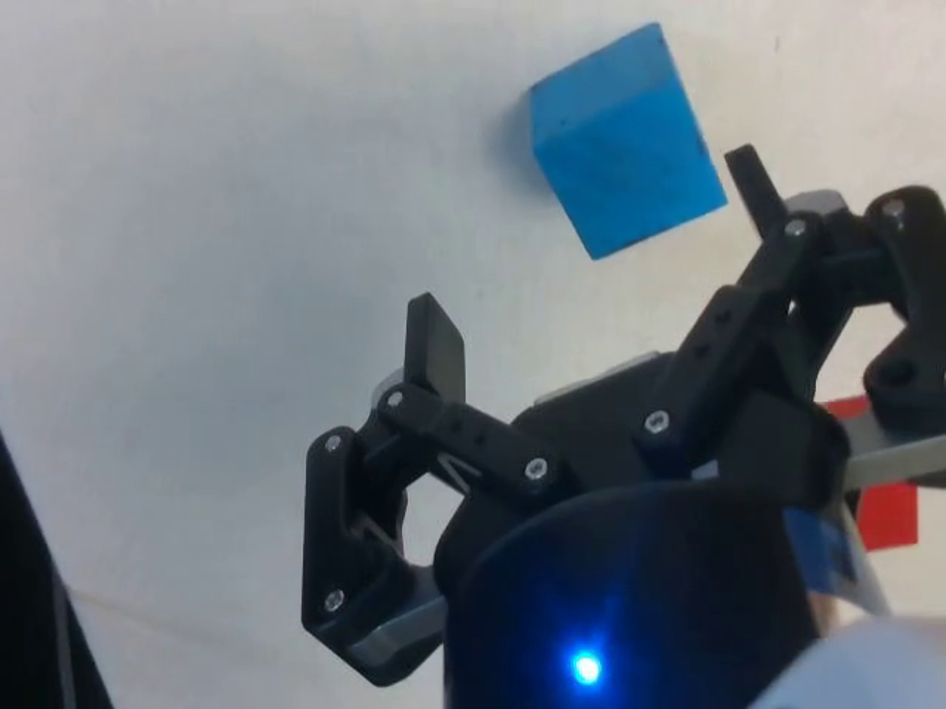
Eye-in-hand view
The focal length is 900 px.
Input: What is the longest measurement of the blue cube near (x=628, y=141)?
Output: 2.7 inches.
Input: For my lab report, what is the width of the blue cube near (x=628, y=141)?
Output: 1.9 inches.
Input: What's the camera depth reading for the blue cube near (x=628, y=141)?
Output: 11.1 inches.
